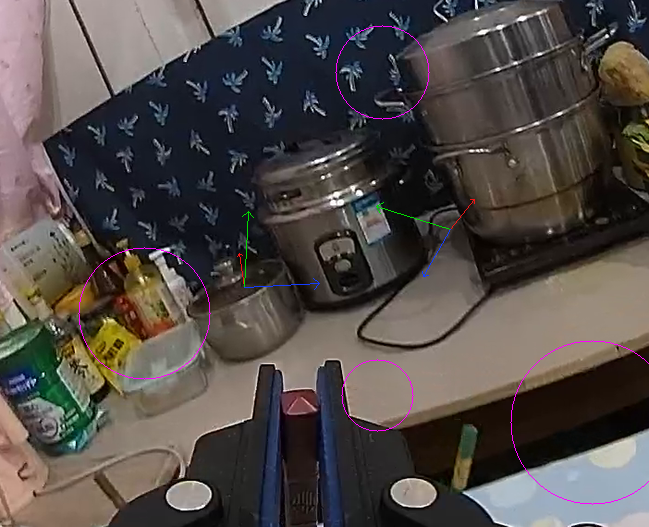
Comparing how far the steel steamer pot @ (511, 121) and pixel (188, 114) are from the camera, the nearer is the steel steamer pot @ (511, 121).
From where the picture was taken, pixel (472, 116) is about 737 millimetres away.
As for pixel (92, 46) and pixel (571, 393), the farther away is pixel (92, 46).
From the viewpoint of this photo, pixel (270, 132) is 1141 millimetres away.
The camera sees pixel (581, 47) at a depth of 702 millimetres.
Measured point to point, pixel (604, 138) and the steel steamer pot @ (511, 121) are 165 millimetres apart.
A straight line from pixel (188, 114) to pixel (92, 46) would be 338 millimetres long.
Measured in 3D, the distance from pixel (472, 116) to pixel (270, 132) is 514 millimetres.
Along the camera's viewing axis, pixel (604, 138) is 753 millimetres out.
